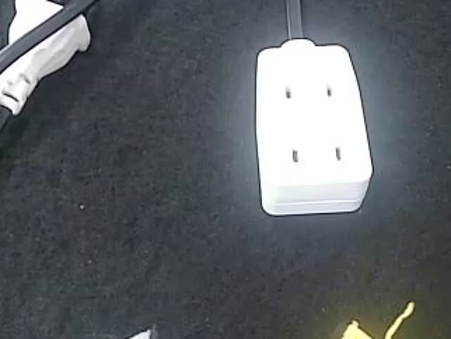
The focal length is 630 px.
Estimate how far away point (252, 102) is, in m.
0.21
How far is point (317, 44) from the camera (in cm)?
21.7
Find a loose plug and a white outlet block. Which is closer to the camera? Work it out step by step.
Loose plug: pixel (59, 48), depth ≈ 19.9 cm
White outlet block: pixel (314, 129), depth ≈ 17.6 cm
Comparison: 17.6 < 19.9
Answer: white outlet block
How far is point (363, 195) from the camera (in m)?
0.18
